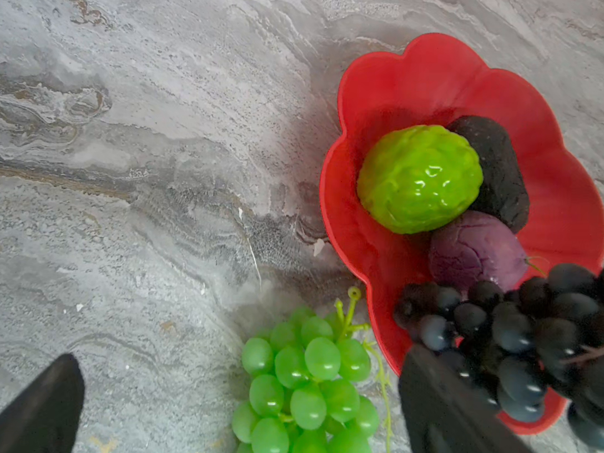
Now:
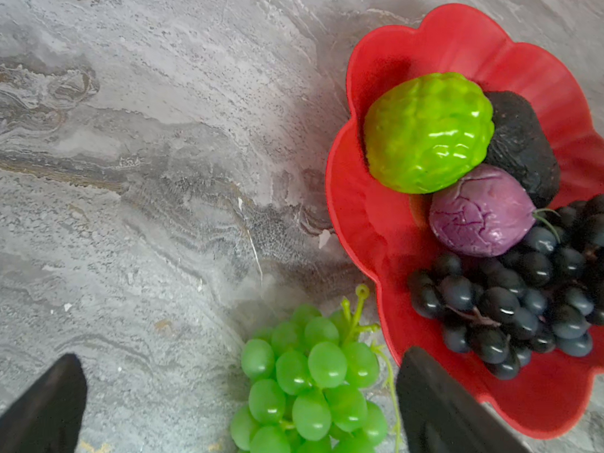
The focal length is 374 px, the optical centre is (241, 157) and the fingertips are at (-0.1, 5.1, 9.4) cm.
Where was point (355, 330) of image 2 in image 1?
[348, 329]
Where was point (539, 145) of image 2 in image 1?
[514, 167]
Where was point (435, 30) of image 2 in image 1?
[418, 57]
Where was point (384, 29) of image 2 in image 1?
[372, 55]
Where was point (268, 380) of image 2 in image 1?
[267, 375]
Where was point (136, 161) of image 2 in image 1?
[145, 173]
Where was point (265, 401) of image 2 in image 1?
[265, 394]
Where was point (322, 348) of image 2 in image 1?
[318, 343]
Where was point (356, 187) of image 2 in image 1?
[349, 201]
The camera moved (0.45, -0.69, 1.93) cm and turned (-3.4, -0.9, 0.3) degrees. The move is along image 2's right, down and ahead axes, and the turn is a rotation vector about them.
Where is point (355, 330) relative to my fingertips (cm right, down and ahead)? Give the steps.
Same point in image 1: (348, 329)
Lens distortion: small
Corrected for the turn = (348, 329) rotated by (3.4, 0.9, -0.3) degrees = (352, 303)
Parallax in y = 303 - 330 = -27 px
Pixels from centre = 303 - 157 = 146 px
Depth = (focal length × move down - pixels from centre × move ahead) / parallax = (374 × (-0.69) - 146 × 1.93) / (-27) = (-258.06 - 281.78) / (-27) = -539.84 / (-27) = 20.0 cm
Right of the camera ≈ 6.1 cm
Down from the camera ≈ 8.6 cm
From the fingertips = (right, down, depth) - fingertips = (6.1, 8.6, 20.0) - (-0.1, 5.1, 9.4) = (6.2, 3.5, 10.6) cm
Would the fingertips close on that exact spot? no
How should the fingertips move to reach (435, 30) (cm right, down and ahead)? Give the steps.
Same point in image 1: (418, 57)
Lens distortion: small
Corrected for the turn = (418, 57) rotated by (3.4, 0.9, -0.3) degrees = (428, 31)
Parallax in x = 428 - 435 = -7 px, too small to triangulate
Depth ≈ 26.4 cm
Right of the camera ≈ 13.7 cm
Down from the camera ≈ -8.4 cm
From the fingertips = (right, down, depth) - fingertips = (13.7, -8.4, 26.4) - (-0.1, 5.1, 9.4) = (13.8, -13.5, 17.0) cm
Would the fingertips close on that exact spot? no
